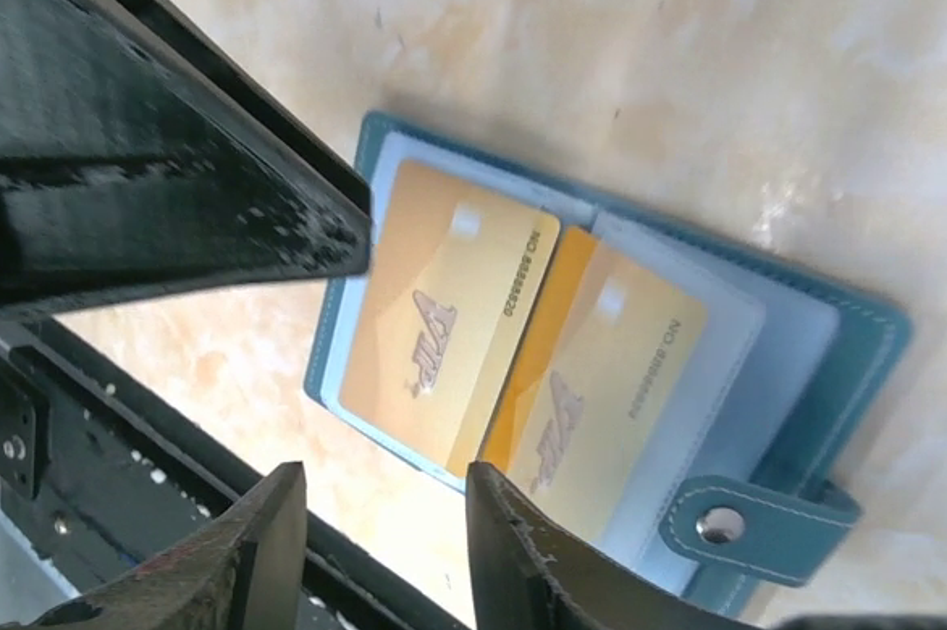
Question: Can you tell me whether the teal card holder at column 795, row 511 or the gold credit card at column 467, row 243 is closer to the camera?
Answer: The teal card holder.

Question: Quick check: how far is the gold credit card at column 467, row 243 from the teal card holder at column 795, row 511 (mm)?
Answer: 107 millimeters.

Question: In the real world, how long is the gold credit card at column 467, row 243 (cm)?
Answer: 8.4 centimeters.

